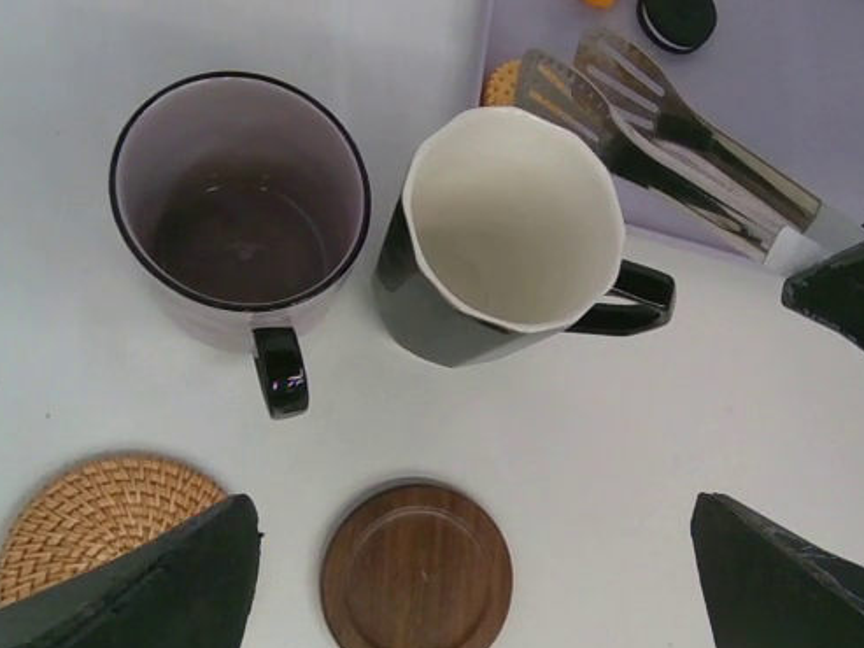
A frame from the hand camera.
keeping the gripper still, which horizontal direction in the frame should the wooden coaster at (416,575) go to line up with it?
right
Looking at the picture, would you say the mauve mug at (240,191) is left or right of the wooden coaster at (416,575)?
left
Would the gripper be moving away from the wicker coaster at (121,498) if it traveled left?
no
